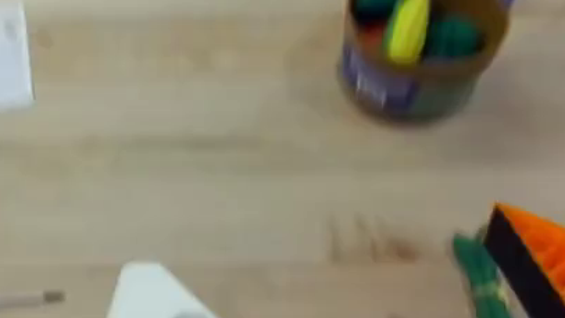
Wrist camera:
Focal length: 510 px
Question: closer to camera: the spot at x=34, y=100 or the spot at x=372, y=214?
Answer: The spot at x=372, y=214.

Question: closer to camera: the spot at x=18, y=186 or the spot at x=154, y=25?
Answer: The spot at x=18, y=186.

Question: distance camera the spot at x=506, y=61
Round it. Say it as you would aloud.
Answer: Fifty-six centimetres.

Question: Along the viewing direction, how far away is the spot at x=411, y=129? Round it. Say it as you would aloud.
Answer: Fifty-one centimetres.

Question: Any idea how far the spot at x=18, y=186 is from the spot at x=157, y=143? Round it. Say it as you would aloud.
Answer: Fourteen centimetres.

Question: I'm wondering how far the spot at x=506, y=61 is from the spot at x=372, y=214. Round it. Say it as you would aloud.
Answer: Twenty-four centimetres.

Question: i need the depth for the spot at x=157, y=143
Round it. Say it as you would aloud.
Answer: Fifty centimetres.

